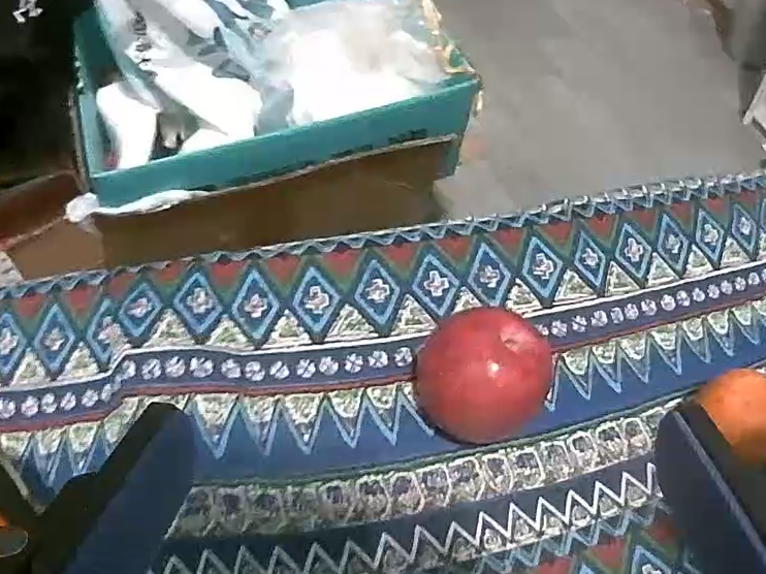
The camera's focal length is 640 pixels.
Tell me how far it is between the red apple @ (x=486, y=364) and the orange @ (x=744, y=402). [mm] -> 156 mm
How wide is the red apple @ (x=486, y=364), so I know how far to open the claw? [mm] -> 65 mm
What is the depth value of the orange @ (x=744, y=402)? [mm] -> 319 mm
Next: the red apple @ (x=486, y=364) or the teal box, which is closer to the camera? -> the red apple
